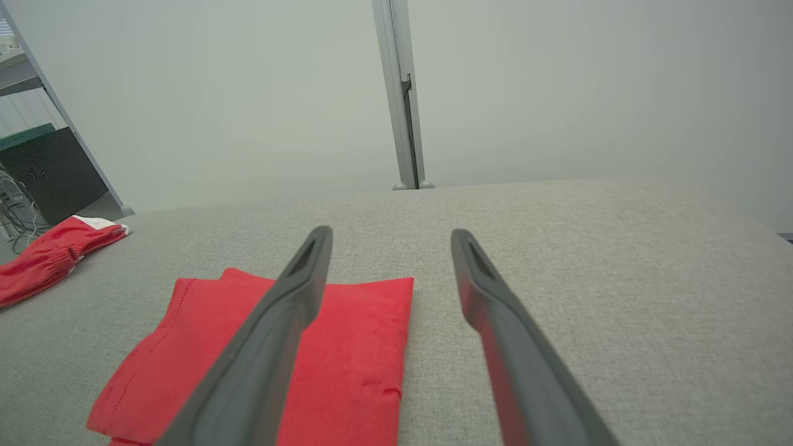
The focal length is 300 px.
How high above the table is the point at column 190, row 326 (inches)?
1.4 in
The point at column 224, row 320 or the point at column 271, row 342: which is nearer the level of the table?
the point at column 224, row 320
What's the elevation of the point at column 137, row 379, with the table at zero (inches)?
1.1 in
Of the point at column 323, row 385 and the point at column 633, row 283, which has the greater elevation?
the point at column 323, row 385
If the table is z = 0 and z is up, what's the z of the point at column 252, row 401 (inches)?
6.1 in
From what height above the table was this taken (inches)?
8.1 in
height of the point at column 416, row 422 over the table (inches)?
0.0 in
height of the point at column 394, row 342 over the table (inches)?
1.0 in
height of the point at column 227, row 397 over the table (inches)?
6.2 in
